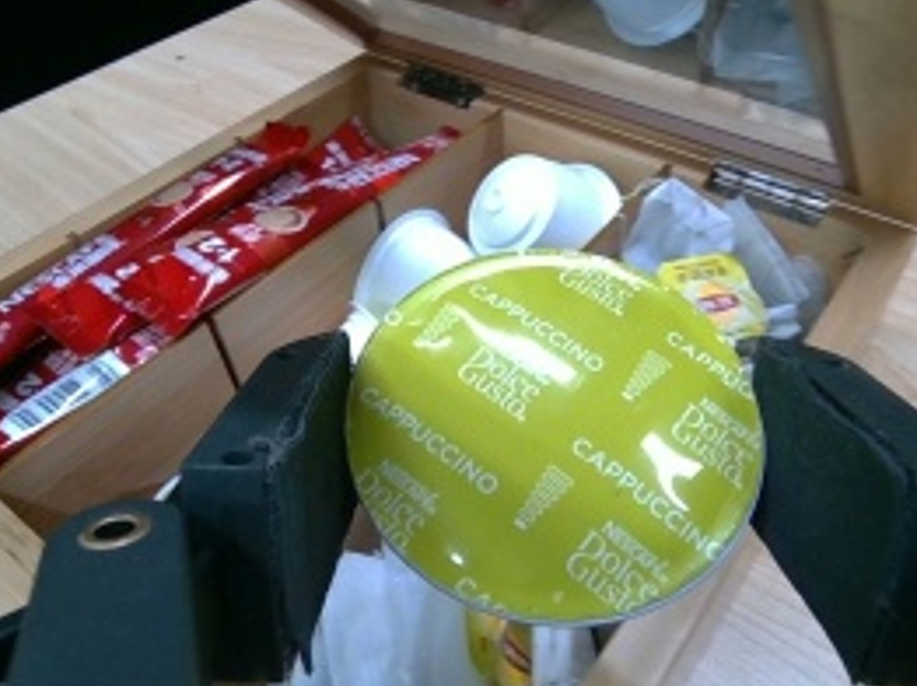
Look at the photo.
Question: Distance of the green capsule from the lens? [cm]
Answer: 8.3cm

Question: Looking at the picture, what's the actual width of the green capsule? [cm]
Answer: 4.7cm

